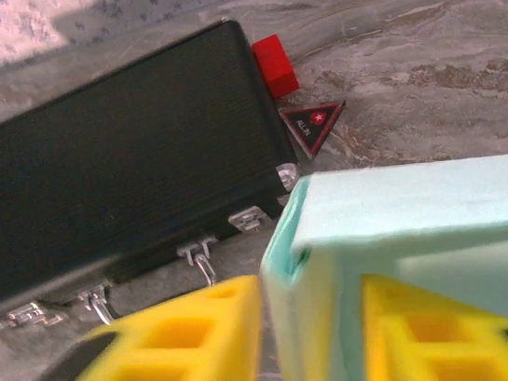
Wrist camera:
Prompt: Robot, how far forward along the tool axis is the black case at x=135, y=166 from your fingertips?
[a] 0.12 meters
[b] 0.20 meters
Response: b

Prompt: How far must you still advance to be level with the red triangle?
[a] 0.08 meters
[b] 0.18 meters
[c] 0.27 meters
[d] 0.12 meters
Response: c

Prompt: To get my fingers lined up with the black case, which way and how far do I move sideways?
[a] left 0.15 meters
[b] right 0.15 meters
Response: a

